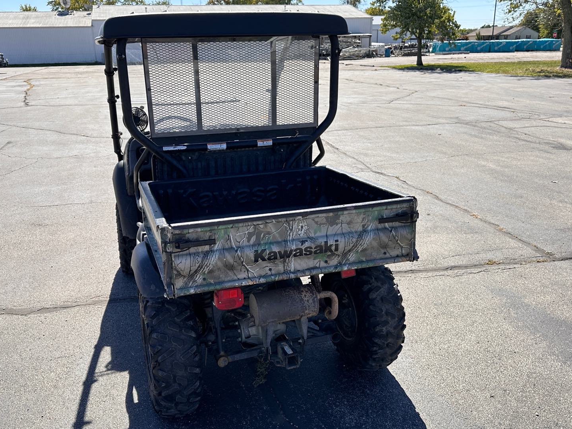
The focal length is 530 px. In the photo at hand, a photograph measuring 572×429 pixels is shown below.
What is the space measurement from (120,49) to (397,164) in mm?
6556

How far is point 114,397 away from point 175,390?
1.98 feet

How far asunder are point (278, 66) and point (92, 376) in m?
2.47

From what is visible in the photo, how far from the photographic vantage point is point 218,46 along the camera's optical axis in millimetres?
3609

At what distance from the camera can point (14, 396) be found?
313cm

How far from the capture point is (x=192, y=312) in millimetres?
2869

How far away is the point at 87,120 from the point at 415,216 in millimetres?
12573

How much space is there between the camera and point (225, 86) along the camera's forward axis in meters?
3.77

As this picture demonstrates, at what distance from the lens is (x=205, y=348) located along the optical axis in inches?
125

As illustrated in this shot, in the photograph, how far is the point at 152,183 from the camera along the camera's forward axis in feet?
11.4

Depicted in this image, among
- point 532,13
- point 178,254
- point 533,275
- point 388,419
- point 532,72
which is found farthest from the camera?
point 532,13

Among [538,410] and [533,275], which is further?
[533,275]

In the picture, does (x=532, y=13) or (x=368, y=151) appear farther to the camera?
(x=532, y=13)

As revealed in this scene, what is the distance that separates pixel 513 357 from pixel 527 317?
0.63 m

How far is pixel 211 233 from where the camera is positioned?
246cm

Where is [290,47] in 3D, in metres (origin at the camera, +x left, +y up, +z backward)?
(-0.03, 1.19, -3.76)

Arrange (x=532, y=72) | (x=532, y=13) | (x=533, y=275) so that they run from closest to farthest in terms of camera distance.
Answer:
(x=533, y=275), (x=532, y=72), (x=532, y=13)

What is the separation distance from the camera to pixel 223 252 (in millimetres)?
2502

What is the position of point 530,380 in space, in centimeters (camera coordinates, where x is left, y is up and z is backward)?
(-153, -104, -335)

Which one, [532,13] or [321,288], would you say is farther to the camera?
[532,13]

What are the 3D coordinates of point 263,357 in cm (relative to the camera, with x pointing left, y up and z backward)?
(14, -89, -328)

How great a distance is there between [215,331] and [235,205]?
1.06m

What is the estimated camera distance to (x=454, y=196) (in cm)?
719
